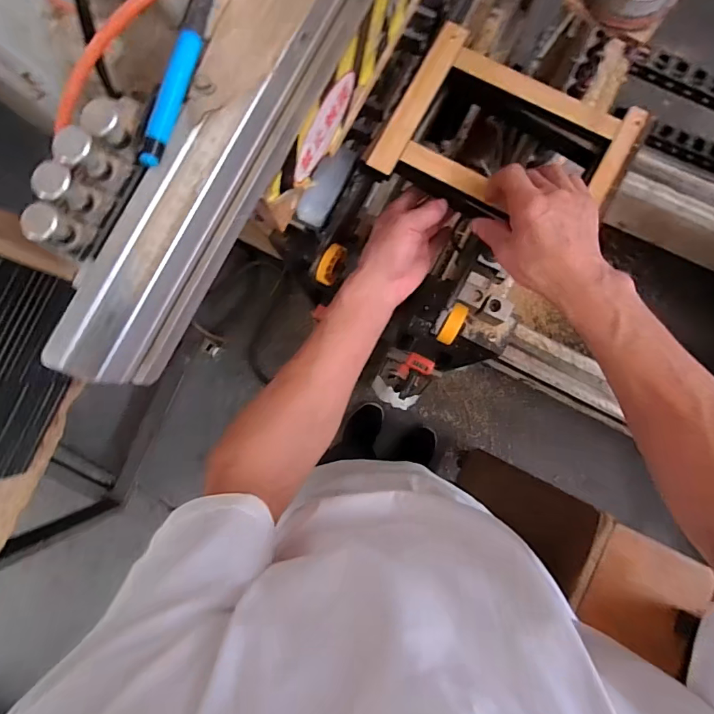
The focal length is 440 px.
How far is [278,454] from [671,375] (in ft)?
1.047

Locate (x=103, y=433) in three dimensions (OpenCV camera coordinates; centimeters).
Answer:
(-101.7, 30.1, 170.2)

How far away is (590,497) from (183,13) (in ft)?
5.193

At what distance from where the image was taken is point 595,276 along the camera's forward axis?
37.2 cm

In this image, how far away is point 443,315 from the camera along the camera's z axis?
0.491 meters

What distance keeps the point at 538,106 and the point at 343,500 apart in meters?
0.459

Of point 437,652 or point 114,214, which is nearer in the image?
point 437,652

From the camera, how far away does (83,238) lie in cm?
23.7

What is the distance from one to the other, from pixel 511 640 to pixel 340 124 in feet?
1.369

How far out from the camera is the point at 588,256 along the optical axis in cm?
37.8

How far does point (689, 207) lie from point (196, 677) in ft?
5.117

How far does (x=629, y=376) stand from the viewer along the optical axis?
357 mm

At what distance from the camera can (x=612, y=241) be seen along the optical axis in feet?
5.101

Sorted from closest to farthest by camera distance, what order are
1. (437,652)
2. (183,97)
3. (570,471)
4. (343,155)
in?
(437,652) → (183,97) → (343,155) → (570,471)

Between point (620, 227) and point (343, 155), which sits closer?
point (343, 155)

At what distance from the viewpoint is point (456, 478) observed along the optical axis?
1454 millimetres

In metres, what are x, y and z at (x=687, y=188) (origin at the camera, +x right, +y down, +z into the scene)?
(0.907, -0.467, 1.242)

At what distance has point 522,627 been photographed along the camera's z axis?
25.5 cm

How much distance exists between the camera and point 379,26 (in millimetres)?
382

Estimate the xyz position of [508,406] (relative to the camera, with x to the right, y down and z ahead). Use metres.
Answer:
(0.504, 0.163, 1.510)

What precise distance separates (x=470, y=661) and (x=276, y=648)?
9.1 centimetres

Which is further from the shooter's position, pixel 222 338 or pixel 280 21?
pixel 222 338

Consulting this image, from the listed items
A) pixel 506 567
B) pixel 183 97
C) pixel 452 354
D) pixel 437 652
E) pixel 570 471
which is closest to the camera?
pixel 437 652
